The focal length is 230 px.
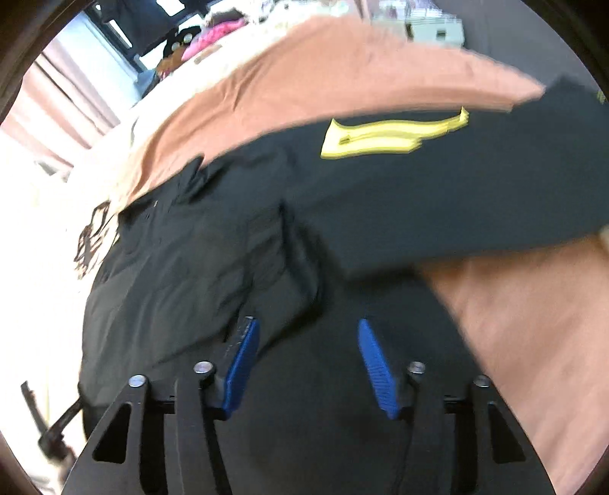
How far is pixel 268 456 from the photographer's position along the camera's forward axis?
121mm

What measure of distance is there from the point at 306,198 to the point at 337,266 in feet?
0.255

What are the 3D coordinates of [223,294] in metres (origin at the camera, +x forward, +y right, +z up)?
(0.199, -0.075, -0.028)

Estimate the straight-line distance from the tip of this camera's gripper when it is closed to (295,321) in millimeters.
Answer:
32

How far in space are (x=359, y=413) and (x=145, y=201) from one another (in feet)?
1.723

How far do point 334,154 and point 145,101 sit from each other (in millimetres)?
1513

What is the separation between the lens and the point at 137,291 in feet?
0.897

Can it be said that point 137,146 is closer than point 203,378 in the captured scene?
No

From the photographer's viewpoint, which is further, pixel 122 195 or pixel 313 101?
pixel 122 195

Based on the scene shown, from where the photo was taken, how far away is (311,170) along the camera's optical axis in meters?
0.227

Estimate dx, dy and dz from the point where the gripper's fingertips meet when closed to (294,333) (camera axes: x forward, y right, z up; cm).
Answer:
(2.8, -1.0, -1.2)

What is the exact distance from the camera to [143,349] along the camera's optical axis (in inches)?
8.62

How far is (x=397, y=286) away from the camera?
0.146m

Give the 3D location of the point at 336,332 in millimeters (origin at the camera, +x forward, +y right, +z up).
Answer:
(144, 18, -45)

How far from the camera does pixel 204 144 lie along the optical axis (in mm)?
428

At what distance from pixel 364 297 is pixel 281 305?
0.197ft

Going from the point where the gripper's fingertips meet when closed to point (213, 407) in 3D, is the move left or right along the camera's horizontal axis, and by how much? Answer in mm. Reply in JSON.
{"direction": "left", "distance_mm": 30}

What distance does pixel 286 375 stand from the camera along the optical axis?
0.477ft

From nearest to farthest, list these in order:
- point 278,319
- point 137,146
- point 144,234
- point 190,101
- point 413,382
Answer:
1. point 413,382
2. point 278,319
3. point 144,234
4. point 190,101
5. point 137,146

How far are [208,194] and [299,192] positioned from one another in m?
0.152

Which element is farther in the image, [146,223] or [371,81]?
[146,223]

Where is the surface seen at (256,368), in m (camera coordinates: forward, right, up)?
(0.156, -0.037, -0.077)

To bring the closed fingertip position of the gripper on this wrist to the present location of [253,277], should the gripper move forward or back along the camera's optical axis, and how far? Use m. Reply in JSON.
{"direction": "forward", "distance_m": 0.064}

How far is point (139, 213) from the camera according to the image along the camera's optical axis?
0.393 m

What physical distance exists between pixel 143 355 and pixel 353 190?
0.292 m

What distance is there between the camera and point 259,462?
12.0 cm

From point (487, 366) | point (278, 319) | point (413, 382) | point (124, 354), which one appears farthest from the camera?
point (124, 354)
